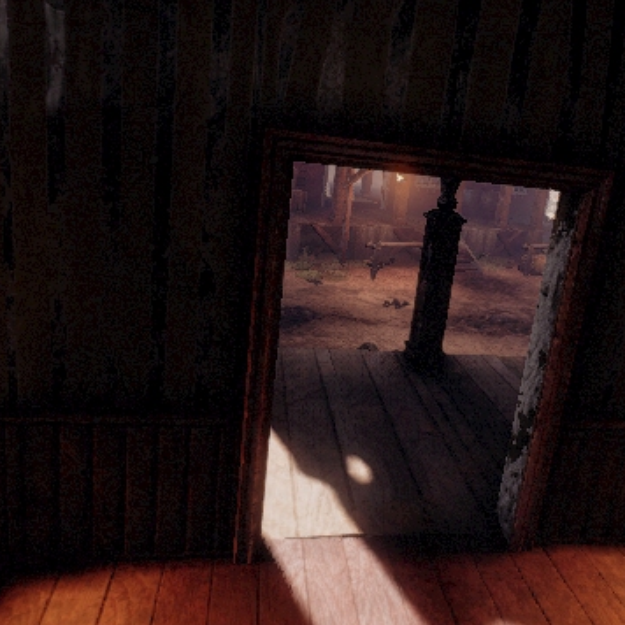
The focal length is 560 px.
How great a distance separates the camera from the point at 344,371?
5744 millimetres

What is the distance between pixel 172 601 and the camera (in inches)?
118

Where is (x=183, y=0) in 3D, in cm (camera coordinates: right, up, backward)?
(-54, 134, -240)

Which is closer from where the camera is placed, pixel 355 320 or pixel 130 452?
pixel 130 452

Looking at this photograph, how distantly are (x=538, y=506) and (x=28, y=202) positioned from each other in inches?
125

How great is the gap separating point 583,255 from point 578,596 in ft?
6.26

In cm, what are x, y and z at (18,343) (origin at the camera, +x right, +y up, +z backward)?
(-136, -13, -283)

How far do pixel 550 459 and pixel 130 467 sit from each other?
91.3 inches

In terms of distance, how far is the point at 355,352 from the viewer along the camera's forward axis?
20.6 feet

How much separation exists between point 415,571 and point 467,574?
304mm

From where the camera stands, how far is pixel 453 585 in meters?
3.15

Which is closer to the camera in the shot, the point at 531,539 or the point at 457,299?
the point at 531,539

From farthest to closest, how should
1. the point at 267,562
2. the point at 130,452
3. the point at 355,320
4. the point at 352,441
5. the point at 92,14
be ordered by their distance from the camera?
1. the point at 355,320
2. the point at 352,441
3. the point at 267,562
4. the point at 130,452
5. the point at 92,14

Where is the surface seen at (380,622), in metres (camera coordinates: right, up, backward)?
(0.36, -1.54, -2.91)

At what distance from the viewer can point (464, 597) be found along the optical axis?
308cm

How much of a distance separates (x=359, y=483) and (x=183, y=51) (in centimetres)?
289

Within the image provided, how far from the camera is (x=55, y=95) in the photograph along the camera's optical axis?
2485mm

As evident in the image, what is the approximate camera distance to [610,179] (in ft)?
8.91

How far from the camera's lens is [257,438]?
9.86ft

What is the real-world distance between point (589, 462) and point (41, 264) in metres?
3.19

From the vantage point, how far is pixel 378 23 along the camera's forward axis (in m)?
2.48

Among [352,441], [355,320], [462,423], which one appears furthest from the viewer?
[355,320]
